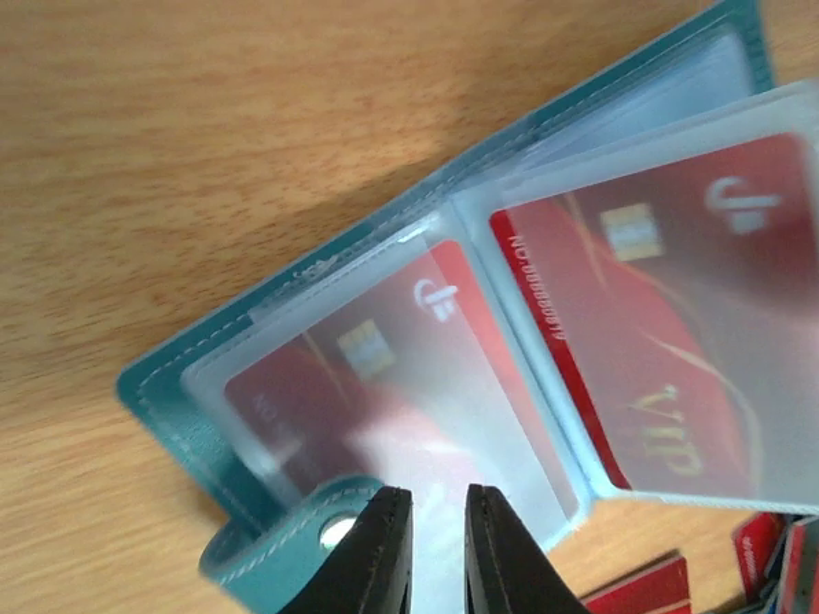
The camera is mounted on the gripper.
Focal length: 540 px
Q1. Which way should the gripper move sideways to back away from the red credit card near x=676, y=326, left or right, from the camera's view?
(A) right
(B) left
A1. (B)

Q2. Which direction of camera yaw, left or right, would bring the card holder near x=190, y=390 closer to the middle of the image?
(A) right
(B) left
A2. (B)

